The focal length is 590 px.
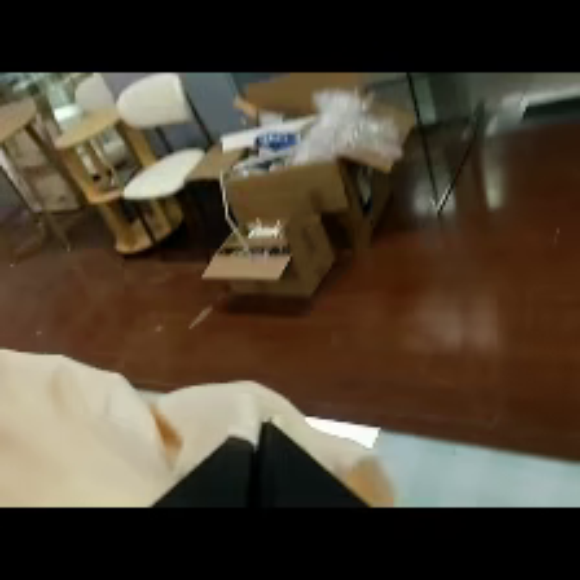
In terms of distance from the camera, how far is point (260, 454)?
0.175 m

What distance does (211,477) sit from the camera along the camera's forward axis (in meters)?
0.147

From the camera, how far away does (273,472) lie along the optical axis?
0.515ft
